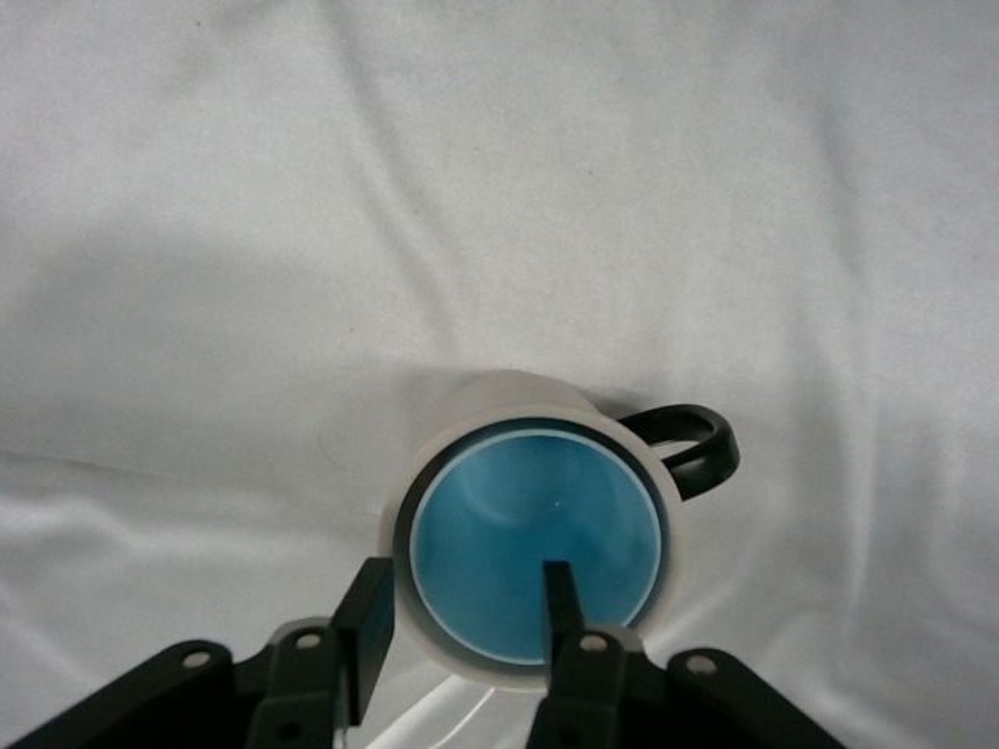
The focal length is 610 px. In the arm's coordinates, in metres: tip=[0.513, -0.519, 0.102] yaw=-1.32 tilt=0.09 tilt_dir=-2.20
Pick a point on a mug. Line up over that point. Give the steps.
Mug: at (525, 479)
Where the gripper would land: (467, 505)
Offset right in the picture ≈ 0.023 m
Offset up in the picture ≈ 0.006 m
Picture right, in the arm's axes = (cos(yaw), sin(yaw)) = (cos(-1.32), sin(-1.32)) = (0.248, -0.969)
Picture up, in the arm's axes = (-sin(yaw), cos(yaw)) = (0.969, 0.248)
Move = offset right · picture right + offset up · picture up = 0.023 · (0.248, -0.969) + 0.006 · (0.969, 0.248) = (0.012, -0.021) m
New position = tip + move = (0.513, -0.519) + (0.012, -0.021) = (0.525, -0.540) m
Length of the move = √(0.012² + (-0.021)²) = 0.024 m
Already lined up (within 0.02 m)? 0.024 ≥ 0.02, so no
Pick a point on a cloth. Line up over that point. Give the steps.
Cloth: at (289, 217)
Where the gripper would land: (467, 505)
Offset right in the picture ≈ -0.069 m
Offset up in the picture ≈ 0.116 m
Picture right, in the arm's axes = (cos(yaw), sin(yaw)) = (cos(-1.32), sin(-1.32)) = (0.248, -0.969)
Picture up, in the arm's axes = (-sin(yaw), cos(yaw)) = (0.969, 0.248)
Move = offset right · picture right + offset up · picture up = -0.069 · (0.248, -0.969) + 0.116 · (0.969, 0.248) = (0.095, 0.096) m
New position = tip + move = (0.513, -0.519) + (0.095, 0.096) = (0.608, -0.423) m
Length of the move = √(0.095² + 0.096²) = 0.135 m
Already lined up (within 0.02 m)? 0.135 ≥ 0.02, so no
